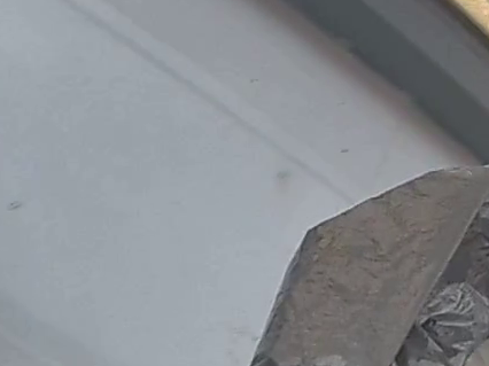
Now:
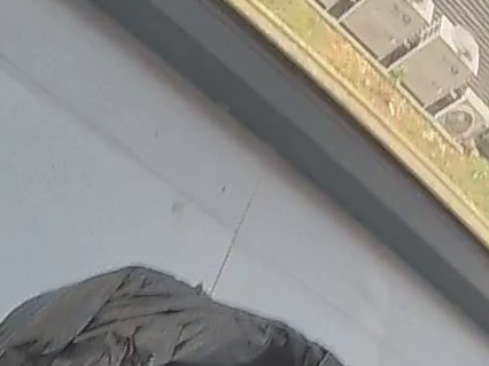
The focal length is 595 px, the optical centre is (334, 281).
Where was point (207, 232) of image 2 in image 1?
[323, 208]
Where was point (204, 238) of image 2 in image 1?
[320, 216]
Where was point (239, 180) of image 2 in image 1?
[366, 138]
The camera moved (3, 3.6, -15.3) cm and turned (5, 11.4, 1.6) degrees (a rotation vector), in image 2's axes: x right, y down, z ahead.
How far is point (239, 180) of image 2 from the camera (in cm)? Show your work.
Same point in image 1: (366, 138)
Lens distortion: small
Without the rotation = (366, 138) rotated by (-5, -11.4, -1.6) degrees = (244, 192)
Disparity in y = 192 - 180 = 12 px
Pixels from centre = 192 - 281 = -89 px
Depth = (focal length · move down - pixels from centre · move ahead) / disparity = (595 · 3.6 - (-89) · (-15.3)) / 12 = (2142 - 1361.7) / 12 = 780.3 / 12 = 65.0 cm
